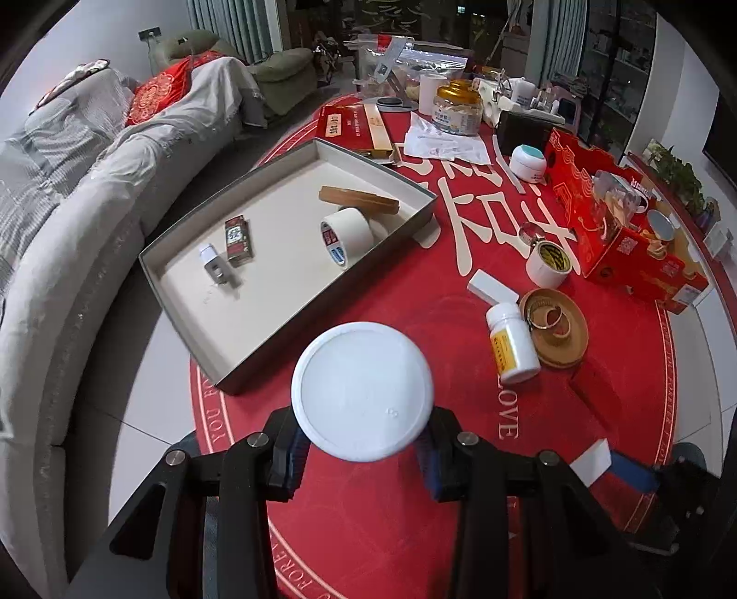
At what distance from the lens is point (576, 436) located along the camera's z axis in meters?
0.179

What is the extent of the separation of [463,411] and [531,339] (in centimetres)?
8.1

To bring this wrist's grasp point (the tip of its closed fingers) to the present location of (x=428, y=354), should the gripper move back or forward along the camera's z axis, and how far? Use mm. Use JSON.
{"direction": "forward", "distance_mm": 99}

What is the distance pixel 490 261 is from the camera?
0.279 meters

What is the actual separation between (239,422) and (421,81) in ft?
2.281

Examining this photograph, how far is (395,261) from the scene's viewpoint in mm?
282

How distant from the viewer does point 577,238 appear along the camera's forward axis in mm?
290

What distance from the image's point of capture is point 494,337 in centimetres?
21.1

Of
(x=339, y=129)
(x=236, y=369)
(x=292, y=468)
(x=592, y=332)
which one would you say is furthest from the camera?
(x=339, y=129)

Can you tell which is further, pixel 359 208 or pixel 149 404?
pixel 149 404

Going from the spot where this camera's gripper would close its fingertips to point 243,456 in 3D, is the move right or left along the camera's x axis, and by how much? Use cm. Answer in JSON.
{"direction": "left", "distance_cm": 3.2}

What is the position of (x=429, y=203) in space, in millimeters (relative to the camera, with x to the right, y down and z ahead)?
(71, -117, 277)

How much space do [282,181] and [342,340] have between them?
344 mm

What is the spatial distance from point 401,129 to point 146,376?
0.939m

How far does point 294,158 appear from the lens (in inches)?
13.53

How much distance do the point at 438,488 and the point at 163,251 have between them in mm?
354

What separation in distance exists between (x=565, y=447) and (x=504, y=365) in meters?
0.100

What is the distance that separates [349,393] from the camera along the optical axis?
0.229 ft

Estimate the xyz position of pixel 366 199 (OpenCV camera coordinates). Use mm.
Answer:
(5, -105, 243)

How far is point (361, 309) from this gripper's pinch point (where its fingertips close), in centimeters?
13.0

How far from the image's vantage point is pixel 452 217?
31.8 centimetres

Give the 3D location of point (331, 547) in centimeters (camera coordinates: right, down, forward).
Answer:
(-2.2, 16.7, 15.2)

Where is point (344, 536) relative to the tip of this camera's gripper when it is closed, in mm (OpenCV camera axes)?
(-12, 123, 26)

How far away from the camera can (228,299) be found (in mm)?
254

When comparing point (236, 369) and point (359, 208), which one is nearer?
point (236, 369)

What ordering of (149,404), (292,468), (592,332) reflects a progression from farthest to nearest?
(149,404)
(592,332)
(292,468)

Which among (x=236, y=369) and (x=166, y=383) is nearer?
(x=236, y=369)
